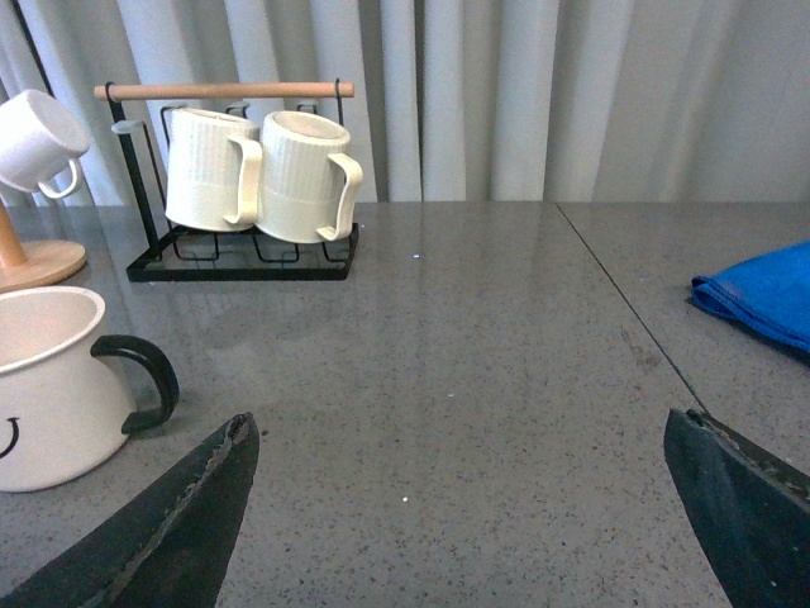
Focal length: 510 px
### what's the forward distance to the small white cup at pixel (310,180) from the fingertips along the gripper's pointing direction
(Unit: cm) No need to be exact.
36 cm

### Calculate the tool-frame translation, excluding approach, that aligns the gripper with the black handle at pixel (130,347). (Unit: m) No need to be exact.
0.16 m to the left, then 0.09 m down

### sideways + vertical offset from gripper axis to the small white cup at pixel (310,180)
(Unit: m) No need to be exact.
0.09 m to the left, then 0.05 m down

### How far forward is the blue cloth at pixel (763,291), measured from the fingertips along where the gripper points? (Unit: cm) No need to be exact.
31 cm

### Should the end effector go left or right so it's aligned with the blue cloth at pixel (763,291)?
Right

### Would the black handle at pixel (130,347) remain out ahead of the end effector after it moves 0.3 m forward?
No

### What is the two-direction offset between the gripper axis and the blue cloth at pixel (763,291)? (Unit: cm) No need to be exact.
30 cm to the right, then 13 cm down

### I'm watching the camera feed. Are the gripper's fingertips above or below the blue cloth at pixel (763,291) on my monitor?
Below

